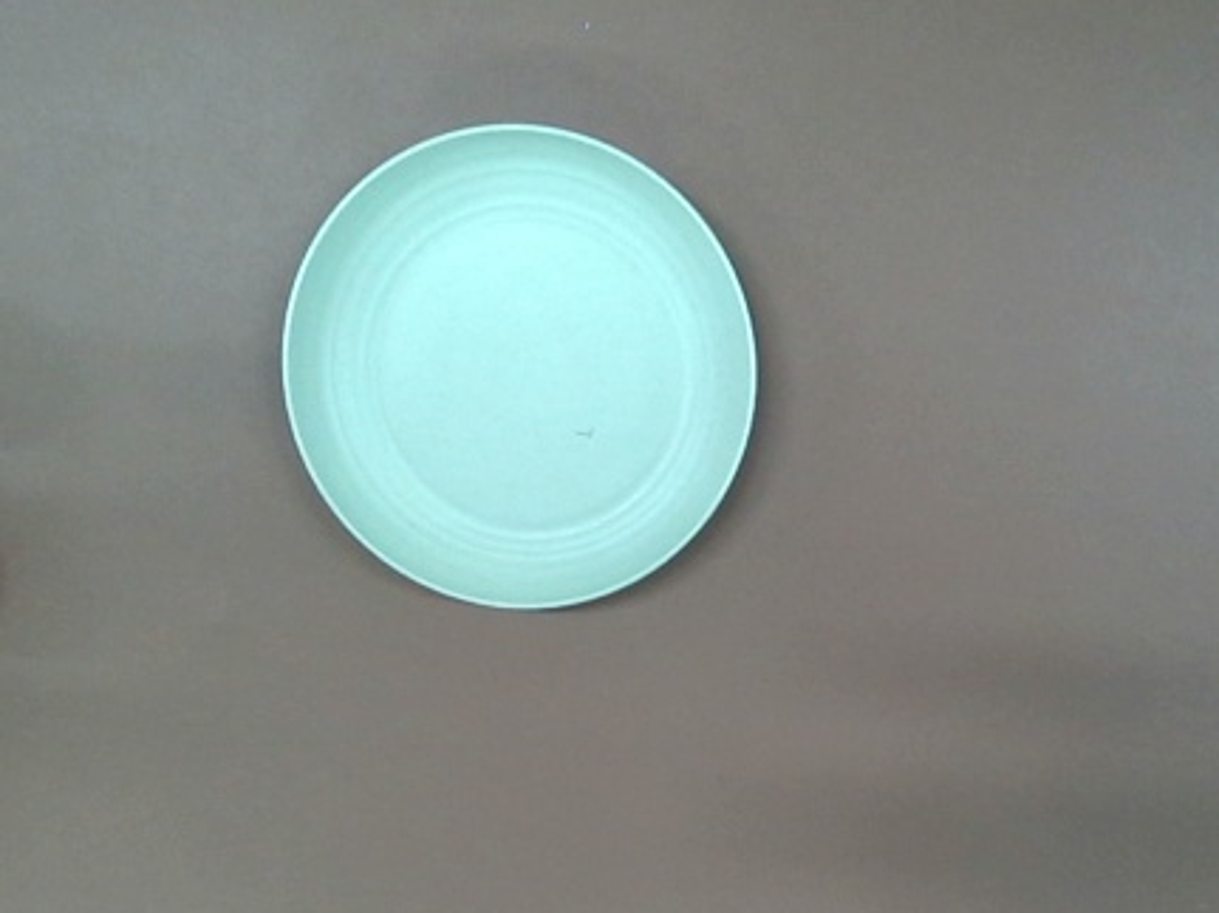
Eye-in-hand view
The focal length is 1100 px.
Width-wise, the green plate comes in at 8.9 inches.
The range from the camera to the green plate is 21.2 inches.
